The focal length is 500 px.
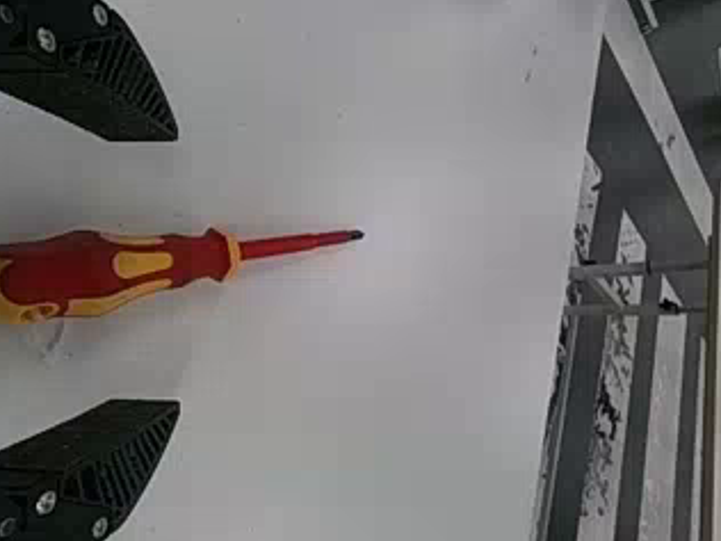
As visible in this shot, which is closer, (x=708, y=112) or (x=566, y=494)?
(x=566, y=494)

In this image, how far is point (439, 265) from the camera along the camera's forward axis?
373 millimetres

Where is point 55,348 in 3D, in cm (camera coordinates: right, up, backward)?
(-12.2, -3.1, -19.6)

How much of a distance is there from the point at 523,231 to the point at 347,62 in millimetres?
236

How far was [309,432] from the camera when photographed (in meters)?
0.281

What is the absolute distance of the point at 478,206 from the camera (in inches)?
16.39

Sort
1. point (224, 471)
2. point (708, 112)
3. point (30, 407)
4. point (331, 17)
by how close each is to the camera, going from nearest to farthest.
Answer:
1. point (30, 407)
2. point (224, 471)
3. point (331, 17)
4. point (708, 112)

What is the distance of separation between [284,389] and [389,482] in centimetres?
10.6

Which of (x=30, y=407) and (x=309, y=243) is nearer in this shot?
(x=30, y=407)

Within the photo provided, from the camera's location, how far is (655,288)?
3.124 m

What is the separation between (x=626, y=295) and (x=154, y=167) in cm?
298.5

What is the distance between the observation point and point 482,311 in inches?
16.05

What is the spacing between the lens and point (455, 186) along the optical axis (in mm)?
396

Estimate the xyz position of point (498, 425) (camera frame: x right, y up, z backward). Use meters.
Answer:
(0.114, -0.128, -0.410)

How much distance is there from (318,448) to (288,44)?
237 millimetres

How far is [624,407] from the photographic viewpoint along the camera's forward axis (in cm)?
258.4

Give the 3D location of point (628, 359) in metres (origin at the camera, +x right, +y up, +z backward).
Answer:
(1.453, -0.483, -2.695)

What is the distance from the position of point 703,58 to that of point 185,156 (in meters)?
5.968

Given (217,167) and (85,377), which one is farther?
(217,167)

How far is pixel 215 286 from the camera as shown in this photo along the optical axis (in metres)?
0.248

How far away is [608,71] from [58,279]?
3.310 meters

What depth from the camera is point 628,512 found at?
99.22 inches

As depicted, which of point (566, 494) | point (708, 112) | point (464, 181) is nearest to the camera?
point (464, 181)
